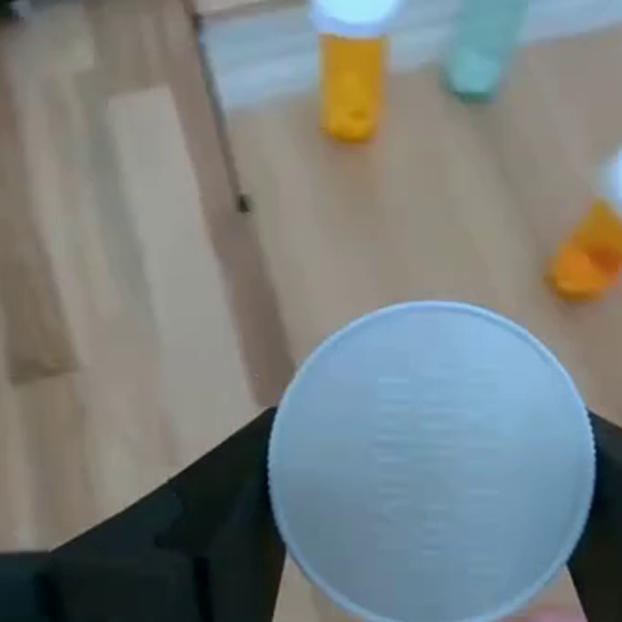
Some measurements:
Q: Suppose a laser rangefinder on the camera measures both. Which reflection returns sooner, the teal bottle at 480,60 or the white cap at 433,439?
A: the white cap
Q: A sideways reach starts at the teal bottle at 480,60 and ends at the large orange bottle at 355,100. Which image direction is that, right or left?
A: left
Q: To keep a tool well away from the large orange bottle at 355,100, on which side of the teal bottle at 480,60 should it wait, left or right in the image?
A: right
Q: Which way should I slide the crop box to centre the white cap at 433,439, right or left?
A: right
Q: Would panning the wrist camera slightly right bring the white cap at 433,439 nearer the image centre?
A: yes
